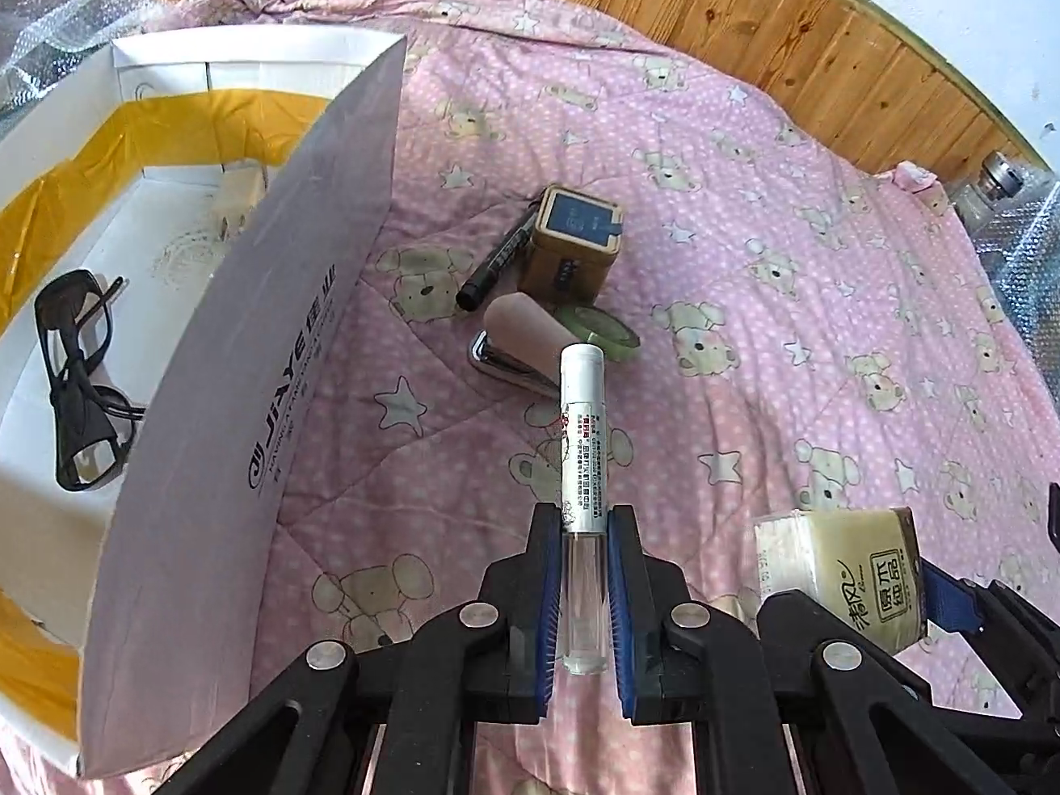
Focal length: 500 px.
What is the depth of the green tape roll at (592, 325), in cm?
28.1
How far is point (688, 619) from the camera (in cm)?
7.7
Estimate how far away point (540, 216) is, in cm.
25.6
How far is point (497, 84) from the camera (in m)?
0.398
